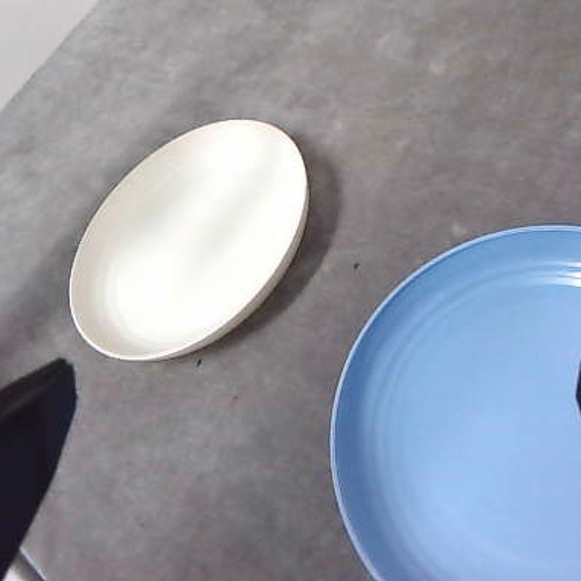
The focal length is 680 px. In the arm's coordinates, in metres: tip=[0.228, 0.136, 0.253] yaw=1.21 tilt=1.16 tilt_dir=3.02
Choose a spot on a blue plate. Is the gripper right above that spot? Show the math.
Blue plate: at (557, 407)
Going straight down, the gripper lands: below the image
Offset right in the image: about 0.006 m
Offset up in the image: about 0.090 m
Image right, in the arm's axes = (cos(yaw), sin(yaw)) = (cos(1.21), sin(1.21)) = (0.353, 0.936)
Image up, in the arm's axes = (-sin(yaw), cos(yaw)) = (-0.936, 0.353)
Move = offset right * image right + offset up * image up = 0.006 * (0.353, 0.936) + 0.090 * (-0.936, 0.353) = (-0.082, 0.037) m
Goal = tip + move = (0.228, 0.136) + (-0.082, 0.037) = (0.146, 0.173) m
Distance to move = sqrt((-0.082)^2 + 0.037^2) = 0.090 m
Lined up (within 0.02 m)? 0.090 >= 0.02, so no
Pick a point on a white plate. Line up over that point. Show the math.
White plate: at (194, 237)
Going straight down, the gripper lands: below the image
Offset right in the image: about -0.222 m
Offset up in the image: about 0.267 m
Image right, in the arm's axes = (cos(yaw), sin(yaw)) = (cos(1.21), sin(1.21)) = (0.353, 0.936)
Image up, in the arm's axes = (-sin(yaw), cos(yaw)) = (-0.936, 0.353)
Move = offset right * image right + offset up * image up = -0.222 * (0.353, 0.936) + 0.267 * (-0.936, 0.353) = (-0.328, -0.114) m
Goal = tip + move = (0.228, 0.136) + (-0.328, -0.114) = (-0.100, 0.022) m
Distance to move = sqrt((-0.328)^2 + (-0.114)^2) = 0.347 m
Lined up to begin with (within 0.02 m)? 0.347 >= 0.02, so no
